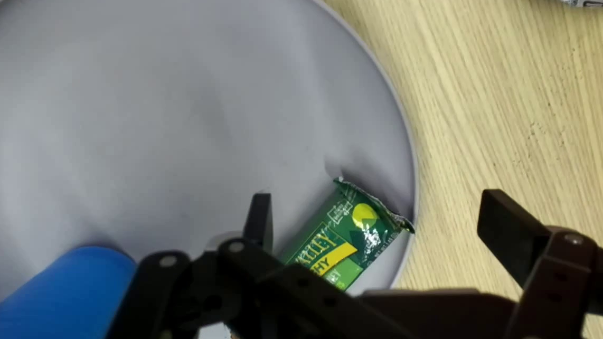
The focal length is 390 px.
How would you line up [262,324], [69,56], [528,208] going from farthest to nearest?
[528,208] > [69,56] > [262,324]

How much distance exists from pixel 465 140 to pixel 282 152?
0.110 metres

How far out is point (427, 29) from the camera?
20.9 centimetres

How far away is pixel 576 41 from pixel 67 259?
1.020ft

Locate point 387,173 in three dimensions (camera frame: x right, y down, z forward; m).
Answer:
(0.050, 0.002, 0.223)

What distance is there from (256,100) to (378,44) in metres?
0.074

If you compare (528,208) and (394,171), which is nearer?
(394,171)

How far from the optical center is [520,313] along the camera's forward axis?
0.077 metres

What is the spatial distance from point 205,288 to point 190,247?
0.453ft

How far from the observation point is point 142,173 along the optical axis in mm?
219

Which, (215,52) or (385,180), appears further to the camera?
(385,180)

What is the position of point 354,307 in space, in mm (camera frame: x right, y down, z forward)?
(11, 29, 80)

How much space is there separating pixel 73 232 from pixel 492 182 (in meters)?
0.254

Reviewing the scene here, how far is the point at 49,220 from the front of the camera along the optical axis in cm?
22.3

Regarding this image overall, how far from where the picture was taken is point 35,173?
0.704 feet

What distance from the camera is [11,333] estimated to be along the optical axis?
0.151 meters

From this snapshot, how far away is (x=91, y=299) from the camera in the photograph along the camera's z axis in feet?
0.610

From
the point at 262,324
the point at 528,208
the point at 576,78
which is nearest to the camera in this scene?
the point at 262,324

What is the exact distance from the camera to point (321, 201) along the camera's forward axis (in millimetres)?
231

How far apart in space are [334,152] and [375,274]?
3.22 inches

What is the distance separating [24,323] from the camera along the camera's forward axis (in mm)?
158

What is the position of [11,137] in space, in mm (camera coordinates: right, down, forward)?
(-156, -17, 207)
